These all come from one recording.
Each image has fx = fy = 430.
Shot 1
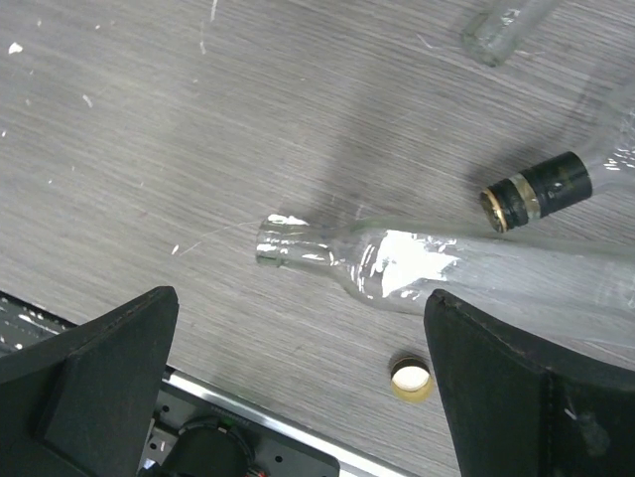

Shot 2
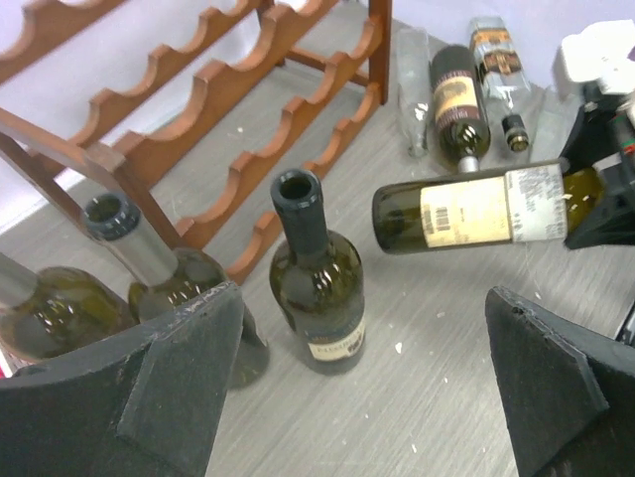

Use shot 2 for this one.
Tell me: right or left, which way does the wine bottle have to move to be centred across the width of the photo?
left
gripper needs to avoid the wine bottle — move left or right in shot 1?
left
